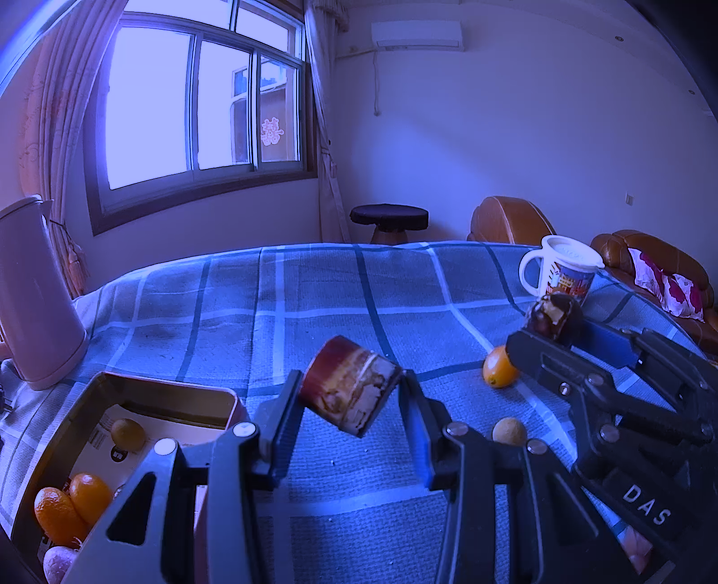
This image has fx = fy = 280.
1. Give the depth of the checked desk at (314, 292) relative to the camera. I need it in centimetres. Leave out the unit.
31.9
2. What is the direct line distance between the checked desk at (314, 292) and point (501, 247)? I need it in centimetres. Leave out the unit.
30.5
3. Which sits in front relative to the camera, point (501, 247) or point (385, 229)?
point (501, 247)
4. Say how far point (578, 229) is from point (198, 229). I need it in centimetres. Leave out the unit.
293.7
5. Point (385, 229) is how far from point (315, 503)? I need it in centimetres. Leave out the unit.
198.0
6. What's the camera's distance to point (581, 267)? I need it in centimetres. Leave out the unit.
25.2
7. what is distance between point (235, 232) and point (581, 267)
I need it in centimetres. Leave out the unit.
156.3
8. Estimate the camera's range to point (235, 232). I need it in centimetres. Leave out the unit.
143.4
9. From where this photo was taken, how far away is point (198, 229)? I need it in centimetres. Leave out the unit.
117.6
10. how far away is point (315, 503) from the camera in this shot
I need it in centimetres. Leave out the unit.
13.2
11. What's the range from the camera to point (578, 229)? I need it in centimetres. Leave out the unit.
180.4
